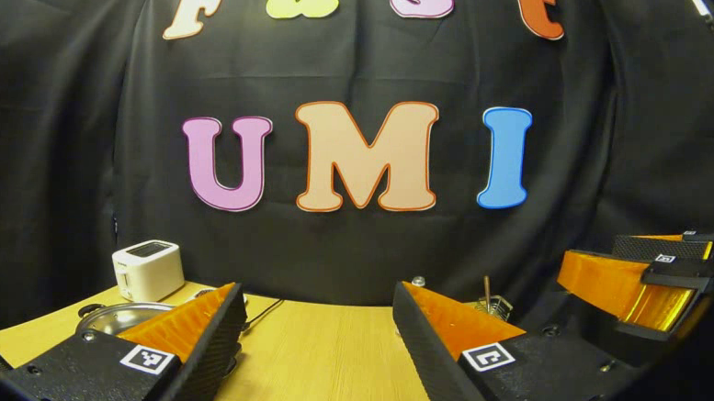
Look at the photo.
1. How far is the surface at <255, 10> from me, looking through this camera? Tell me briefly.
Its depth is about 69 centimetres.
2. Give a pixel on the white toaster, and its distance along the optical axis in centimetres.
<148, 270>, 63 centimetres
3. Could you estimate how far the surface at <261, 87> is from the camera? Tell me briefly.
Looks like 71 centimetres.
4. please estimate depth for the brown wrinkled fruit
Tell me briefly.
I can't answer that: there isn't a brown wrinkled fruit in the photo.
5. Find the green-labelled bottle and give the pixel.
No green-labelled bottle in view, so I can't say.
